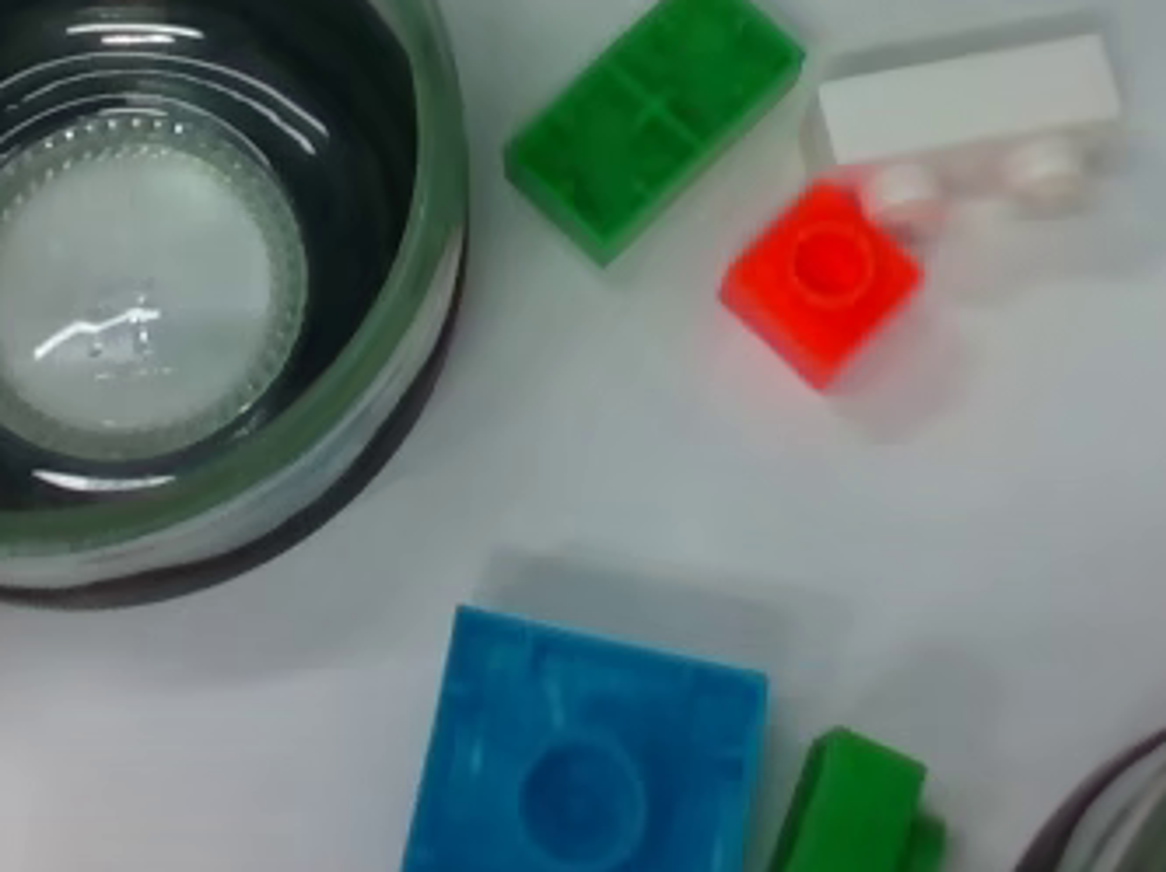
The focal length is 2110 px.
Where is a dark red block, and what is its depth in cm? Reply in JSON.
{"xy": [824, 278], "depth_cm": 22.6}
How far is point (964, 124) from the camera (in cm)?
23.4
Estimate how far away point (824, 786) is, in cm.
20.6
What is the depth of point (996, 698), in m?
0.220
